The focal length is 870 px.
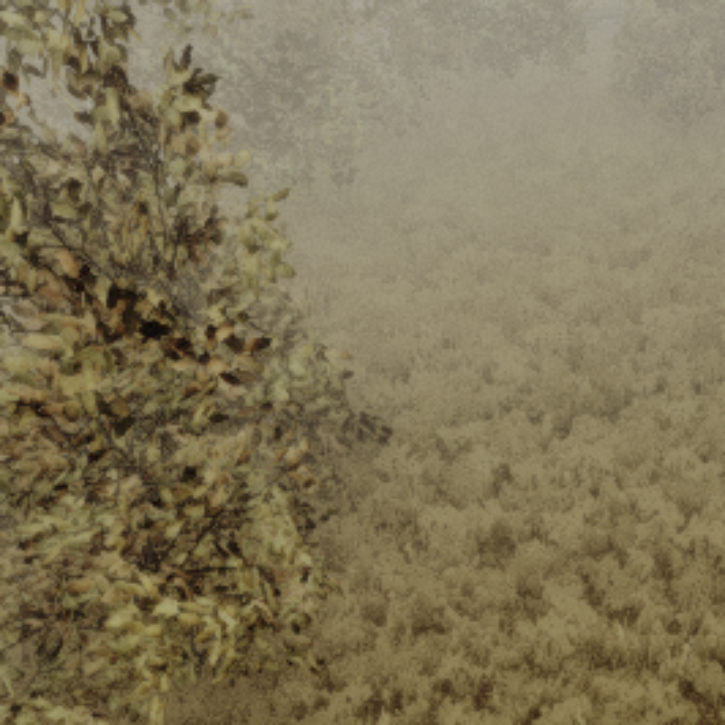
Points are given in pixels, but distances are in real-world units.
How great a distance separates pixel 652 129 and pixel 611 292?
8.86 metres

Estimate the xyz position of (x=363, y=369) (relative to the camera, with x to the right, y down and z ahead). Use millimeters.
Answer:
(105, 151, 11911)

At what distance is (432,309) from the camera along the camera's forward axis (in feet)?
45.1

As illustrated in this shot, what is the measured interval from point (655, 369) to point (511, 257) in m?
4.24

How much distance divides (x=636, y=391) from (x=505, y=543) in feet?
10.9

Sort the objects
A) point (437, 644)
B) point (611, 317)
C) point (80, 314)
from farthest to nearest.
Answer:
point (611, 317), point (437, 644), point (80, 314)

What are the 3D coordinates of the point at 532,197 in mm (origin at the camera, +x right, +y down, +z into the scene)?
(3402, -3103, 17290)

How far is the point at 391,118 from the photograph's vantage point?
20.9 metres

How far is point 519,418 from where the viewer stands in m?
10.7

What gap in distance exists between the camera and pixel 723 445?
964 cm

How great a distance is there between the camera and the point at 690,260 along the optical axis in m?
14.3

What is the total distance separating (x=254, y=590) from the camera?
4931mm

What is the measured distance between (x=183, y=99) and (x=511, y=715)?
204 inches

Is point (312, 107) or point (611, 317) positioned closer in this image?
point (611, 317)

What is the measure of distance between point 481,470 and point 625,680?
3.20 m

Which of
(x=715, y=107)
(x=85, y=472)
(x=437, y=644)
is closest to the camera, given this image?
(x=85, y=472)

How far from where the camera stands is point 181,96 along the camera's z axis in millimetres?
3989

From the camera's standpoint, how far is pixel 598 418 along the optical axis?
11.1m

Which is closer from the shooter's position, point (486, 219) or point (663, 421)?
point (663, 421)

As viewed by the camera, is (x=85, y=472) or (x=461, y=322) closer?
(x=85, y=472)

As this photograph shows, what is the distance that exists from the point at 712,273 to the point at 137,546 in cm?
1148

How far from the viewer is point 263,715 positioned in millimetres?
6857

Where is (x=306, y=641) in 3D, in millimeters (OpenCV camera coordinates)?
(-364, 1932, 5964)
